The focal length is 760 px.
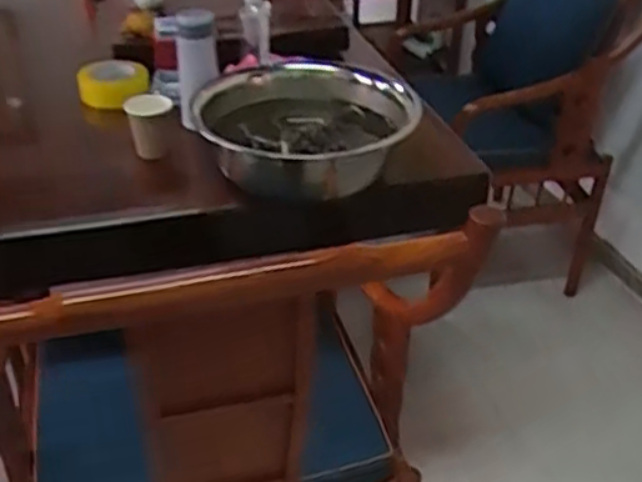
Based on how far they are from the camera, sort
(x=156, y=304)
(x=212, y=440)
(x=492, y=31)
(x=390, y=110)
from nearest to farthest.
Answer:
(x=156, y=304), (x=212, y=440), (x=390, y=110), (x=492, y=31)

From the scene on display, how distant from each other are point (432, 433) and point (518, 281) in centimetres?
54.4

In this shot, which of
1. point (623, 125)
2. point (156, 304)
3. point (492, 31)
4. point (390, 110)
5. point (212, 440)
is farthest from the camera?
point (492, 31)

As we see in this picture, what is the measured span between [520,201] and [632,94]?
1.330 feet

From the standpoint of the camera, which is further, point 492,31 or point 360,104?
point 492,31

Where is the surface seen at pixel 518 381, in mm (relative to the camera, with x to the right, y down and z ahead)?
(555, 394, 2128)

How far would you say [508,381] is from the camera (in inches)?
84.26

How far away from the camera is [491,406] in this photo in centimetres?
197.2

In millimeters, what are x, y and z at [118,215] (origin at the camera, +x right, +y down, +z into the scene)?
(-304, -38, 1132)

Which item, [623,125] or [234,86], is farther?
[623,125]

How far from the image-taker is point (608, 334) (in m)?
2.116

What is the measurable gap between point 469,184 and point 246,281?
66.6 cm

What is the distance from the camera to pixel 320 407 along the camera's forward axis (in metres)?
1.118

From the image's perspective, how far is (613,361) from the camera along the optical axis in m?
2.073

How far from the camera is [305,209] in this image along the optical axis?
117.3 cm

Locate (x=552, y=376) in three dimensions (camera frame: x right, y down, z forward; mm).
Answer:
(645, 377, 2112)

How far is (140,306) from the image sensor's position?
0.694 metres

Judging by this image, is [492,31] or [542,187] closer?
[542,187]

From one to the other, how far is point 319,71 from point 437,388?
98.3 cm

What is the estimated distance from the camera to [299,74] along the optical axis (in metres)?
1.309

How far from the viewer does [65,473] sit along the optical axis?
3.832ft

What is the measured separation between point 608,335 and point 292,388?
1.510 metres

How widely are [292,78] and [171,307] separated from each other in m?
0.693
